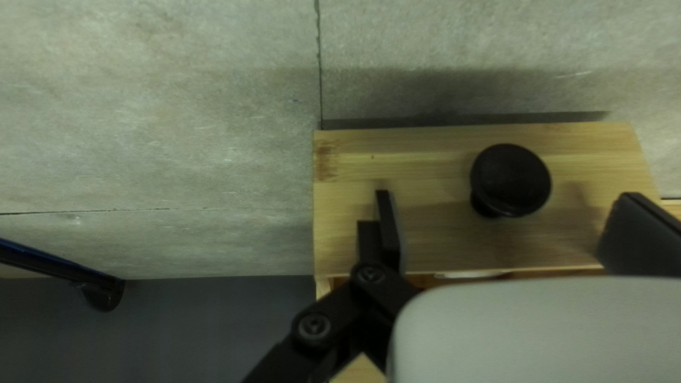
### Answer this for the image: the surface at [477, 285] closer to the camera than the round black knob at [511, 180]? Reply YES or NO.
YES

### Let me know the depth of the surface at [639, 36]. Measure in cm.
14.5 cm

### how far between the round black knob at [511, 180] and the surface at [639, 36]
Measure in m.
0.071 m

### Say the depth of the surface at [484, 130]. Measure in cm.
18.3 cm

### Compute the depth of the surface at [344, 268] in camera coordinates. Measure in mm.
159 mm

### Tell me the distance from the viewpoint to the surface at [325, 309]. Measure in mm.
101 mm

